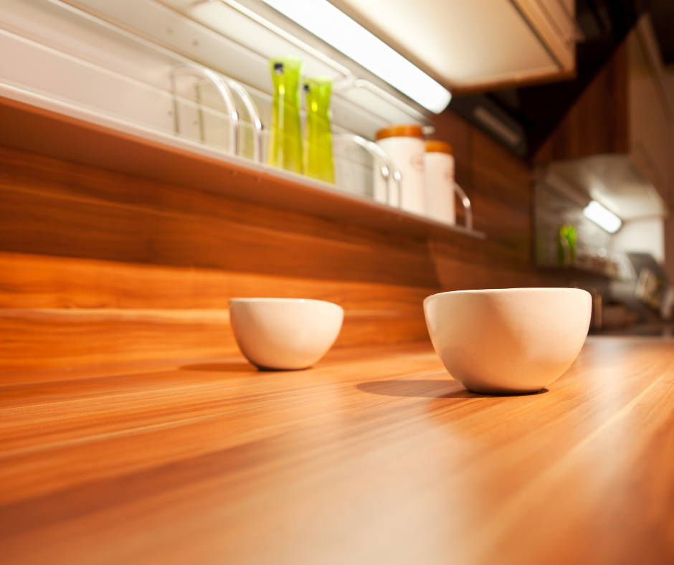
**Question:** In the real world which is larger: the green object on shelf at (286, 114) or the wooden canister lid at (401, 131)? Answer in a sentence.
**Answer:** In reality, between the green object on shelf at (286, 114) and the wooden canister lid at (401, 131), the bigger object is the green object on shelf.

**Question:** Quick one: is the green object on shelf at (286, 114) under 0.02 meters wide? Write 1 for yes and 0 for no.
**Answer:** 0

**Question:** depth from camera for the green object on shelf at (286, 114)
[m] Answer in a sentence.
**Answer:** In camera coordinates, the green object on shelf at (286, 114) has a depth of 1.77 meters.

**Question:** How wide is the white canister at (406, 164), for grasping purposes (m)? Answer in a sentence.
**Answer:** The true width of the white canister at (406, 164) is 0.11 meters.

